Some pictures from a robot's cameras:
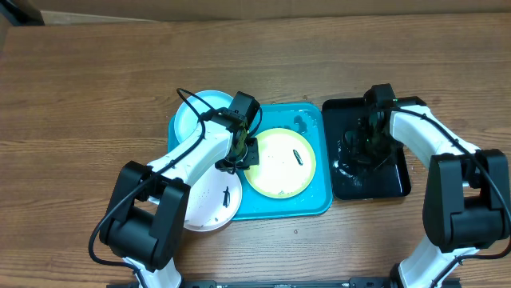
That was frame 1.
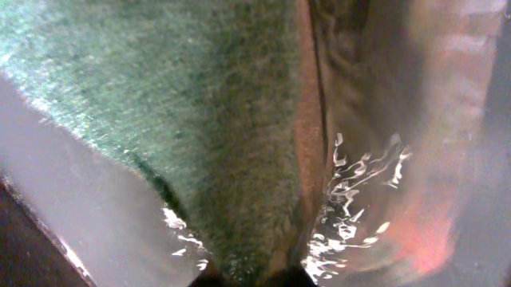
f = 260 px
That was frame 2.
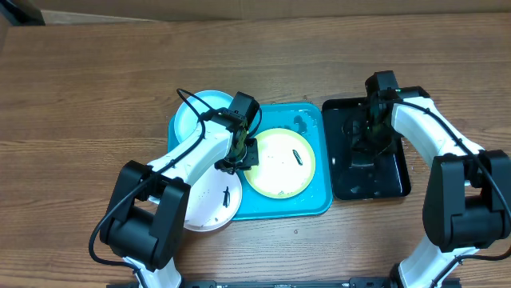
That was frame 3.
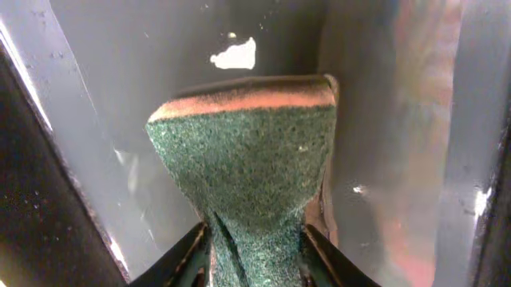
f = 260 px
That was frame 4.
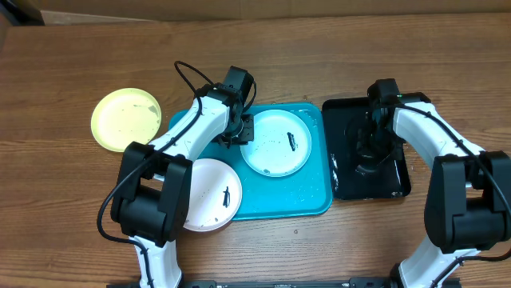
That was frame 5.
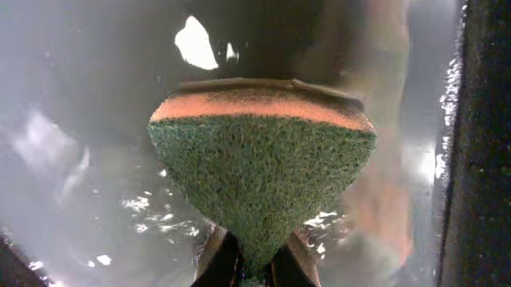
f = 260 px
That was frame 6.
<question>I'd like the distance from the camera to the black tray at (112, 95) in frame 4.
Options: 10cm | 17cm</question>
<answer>10cm</answer>
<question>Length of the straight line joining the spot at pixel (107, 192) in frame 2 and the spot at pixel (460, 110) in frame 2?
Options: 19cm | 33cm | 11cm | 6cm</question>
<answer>11cm</answer>
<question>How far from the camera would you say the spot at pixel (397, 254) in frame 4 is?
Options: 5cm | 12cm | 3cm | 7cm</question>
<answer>12cm</answer>
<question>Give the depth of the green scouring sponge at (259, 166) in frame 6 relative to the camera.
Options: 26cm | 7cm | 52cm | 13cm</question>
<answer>7cm</answer>
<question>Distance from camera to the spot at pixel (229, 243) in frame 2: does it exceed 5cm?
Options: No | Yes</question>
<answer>Yes</answer>
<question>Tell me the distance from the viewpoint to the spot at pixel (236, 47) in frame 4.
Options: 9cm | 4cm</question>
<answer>9cm</answer>
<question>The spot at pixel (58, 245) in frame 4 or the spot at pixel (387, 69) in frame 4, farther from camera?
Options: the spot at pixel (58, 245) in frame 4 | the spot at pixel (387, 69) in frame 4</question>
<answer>the spot at pixel (58, 245) in frame 4</answer>
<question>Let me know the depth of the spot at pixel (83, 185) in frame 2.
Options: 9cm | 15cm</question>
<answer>9cm</answer>
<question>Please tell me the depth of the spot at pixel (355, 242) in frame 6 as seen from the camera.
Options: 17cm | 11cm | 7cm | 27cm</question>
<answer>11cm</answer>
